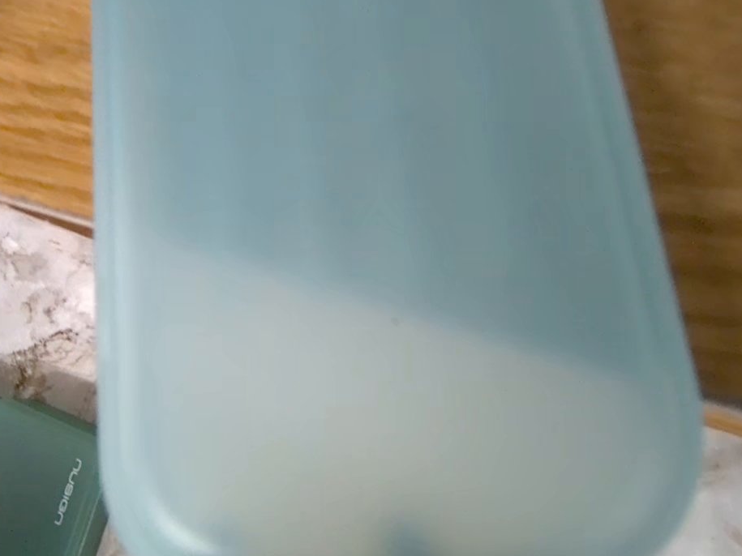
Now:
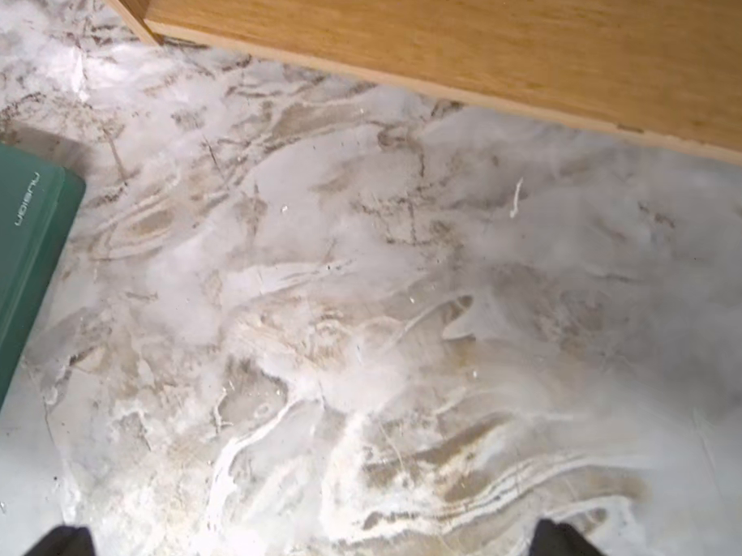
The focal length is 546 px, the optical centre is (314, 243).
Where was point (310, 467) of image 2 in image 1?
out of view
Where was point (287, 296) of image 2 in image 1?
out of view
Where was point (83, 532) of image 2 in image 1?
out of view
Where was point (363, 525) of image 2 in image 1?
out of view
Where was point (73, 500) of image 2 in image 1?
out of view
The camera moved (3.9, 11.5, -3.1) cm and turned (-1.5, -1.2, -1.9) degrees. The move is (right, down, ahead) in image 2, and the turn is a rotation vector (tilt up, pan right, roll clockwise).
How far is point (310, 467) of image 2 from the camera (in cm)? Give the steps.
Match in image 1: out of view, so can't triangulate
Estimated depth ≈ 24.9 cm
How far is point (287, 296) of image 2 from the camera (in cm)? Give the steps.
Match in image 1: out of view, so can't triangulate
Estimated depth ≈ 26.7 cm
